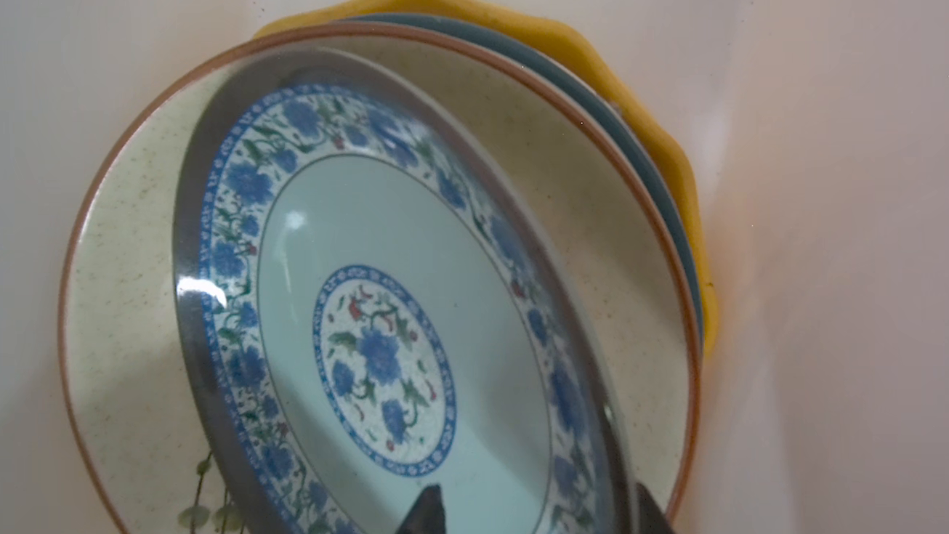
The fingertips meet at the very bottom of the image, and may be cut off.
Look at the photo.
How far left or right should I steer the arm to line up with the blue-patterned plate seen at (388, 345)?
3.9 cm to the left
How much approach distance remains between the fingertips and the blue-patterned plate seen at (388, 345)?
4.9 cm
